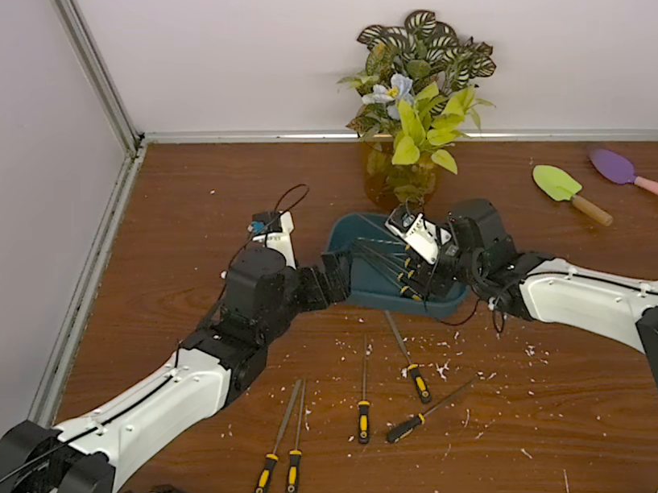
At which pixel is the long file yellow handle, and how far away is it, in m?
(264, 486), 0.800 m
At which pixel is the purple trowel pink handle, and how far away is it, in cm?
(607, 163), 118.9 cm
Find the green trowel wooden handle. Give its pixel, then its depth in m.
(556, 181), 1.166 m
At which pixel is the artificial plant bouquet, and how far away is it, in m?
(419, 78), 1.058 m
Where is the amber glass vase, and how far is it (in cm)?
(403, 186), 111.4 cm
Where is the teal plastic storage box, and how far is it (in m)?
(374, 258), 1.042 m
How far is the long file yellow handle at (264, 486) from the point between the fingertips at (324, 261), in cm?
31.7
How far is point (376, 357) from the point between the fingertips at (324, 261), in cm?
18.7
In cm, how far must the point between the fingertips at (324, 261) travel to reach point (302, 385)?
19.8
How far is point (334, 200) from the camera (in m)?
1.14
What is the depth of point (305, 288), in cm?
77.8
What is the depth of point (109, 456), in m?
0.46
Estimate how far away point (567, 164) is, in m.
1.19
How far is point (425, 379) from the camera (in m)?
0.90
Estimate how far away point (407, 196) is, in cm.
112.1
